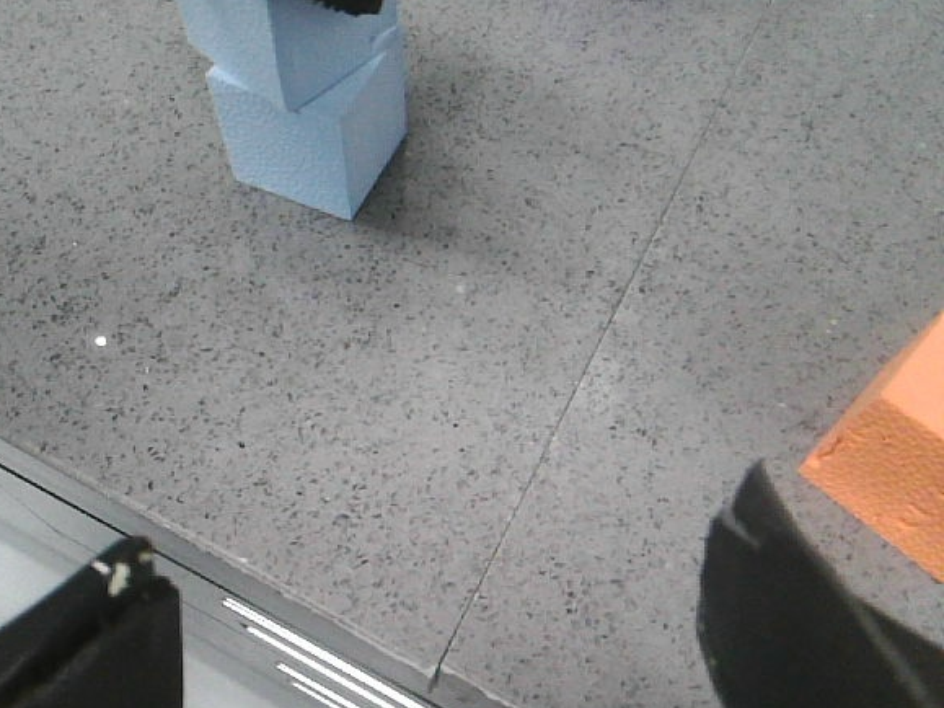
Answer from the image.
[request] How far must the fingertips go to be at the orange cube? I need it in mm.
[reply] Around 209 mm
